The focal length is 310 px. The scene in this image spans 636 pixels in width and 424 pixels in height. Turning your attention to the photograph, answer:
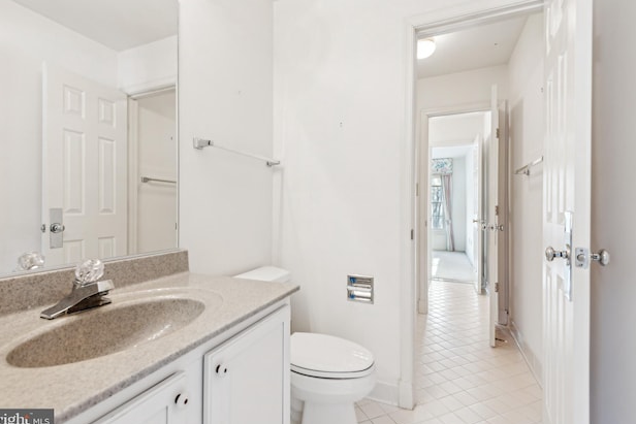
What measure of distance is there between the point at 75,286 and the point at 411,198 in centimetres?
153

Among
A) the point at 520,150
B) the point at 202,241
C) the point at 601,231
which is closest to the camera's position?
the point at 601,231

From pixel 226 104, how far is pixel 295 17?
0.84 m

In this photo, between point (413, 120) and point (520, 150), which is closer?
point (413, 120)

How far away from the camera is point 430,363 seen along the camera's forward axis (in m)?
2.25

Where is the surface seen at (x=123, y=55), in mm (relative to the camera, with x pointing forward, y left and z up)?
(1143, 716, 577)

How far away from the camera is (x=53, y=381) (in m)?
0.50

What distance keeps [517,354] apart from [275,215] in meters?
2.12

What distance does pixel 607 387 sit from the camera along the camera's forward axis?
42.4 inches

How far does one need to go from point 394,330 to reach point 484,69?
2.74 meters

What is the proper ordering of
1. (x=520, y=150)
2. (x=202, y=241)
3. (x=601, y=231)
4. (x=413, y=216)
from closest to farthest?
(x=601, y=231) → (x=202, y=241) → (x=413, y=216) → (x=520, y=150)

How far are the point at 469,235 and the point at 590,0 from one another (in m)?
6.51

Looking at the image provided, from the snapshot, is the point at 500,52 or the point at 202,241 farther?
the point at 500,52

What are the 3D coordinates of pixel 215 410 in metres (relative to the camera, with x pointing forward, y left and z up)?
(0.74, 0.24, -0.47)

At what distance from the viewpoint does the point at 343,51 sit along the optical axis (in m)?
1.88

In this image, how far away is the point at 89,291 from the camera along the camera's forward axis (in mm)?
838

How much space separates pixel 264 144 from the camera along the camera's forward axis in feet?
6.54

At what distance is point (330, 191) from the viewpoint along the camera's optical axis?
192 cm

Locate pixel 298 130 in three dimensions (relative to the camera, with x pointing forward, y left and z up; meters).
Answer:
(2.01, 0.12, 0.52)

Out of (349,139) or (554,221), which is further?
(349,139)

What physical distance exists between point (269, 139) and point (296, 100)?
0.30 meters

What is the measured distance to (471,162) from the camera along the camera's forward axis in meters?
6.28

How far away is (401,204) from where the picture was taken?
1757mm
